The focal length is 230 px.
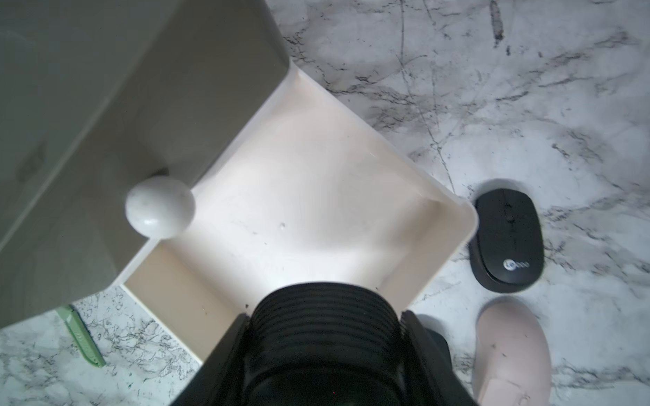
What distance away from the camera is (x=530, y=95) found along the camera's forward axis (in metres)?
0.248

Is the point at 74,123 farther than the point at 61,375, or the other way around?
the point at 61,375

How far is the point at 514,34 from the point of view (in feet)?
0.819

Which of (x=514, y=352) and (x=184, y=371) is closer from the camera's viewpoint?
(x=514, y=352)

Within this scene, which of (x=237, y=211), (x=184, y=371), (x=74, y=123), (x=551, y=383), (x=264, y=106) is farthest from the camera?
(x=184, y=371)

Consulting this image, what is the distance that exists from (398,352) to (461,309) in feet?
0.749

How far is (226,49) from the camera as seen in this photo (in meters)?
0.070

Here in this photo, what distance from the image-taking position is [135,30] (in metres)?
0.062

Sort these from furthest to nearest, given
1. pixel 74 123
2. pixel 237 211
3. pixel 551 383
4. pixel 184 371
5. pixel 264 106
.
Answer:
pixel 184 371 > pixel 551 383 > pixel 237 211 > pixel 264 106 > pixel 74 123

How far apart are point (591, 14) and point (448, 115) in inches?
6.35

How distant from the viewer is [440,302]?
0.263 metres

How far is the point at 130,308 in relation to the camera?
0.315m

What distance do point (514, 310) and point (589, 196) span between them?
0.131 m

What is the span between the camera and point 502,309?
24.7 centimetres

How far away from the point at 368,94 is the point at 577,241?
0.258 meters

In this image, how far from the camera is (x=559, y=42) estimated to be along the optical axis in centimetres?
24.4

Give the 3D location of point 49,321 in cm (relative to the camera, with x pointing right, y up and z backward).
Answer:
(-39.7, -15.9, -32.9)

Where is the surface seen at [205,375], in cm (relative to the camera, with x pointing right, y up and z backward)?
(-3.3, -4.5, -6.5)

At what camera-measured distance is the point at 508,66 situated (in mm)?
251

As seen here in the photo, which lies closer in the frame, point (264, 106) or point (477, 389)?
point (264, 106)

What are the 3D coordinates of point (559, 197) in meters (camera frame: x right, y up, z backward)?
(0.240, 0.006, -0.246)

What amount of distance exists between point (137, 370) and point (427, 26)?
0.544m

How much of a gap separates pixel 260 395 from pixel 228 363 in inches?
0.53
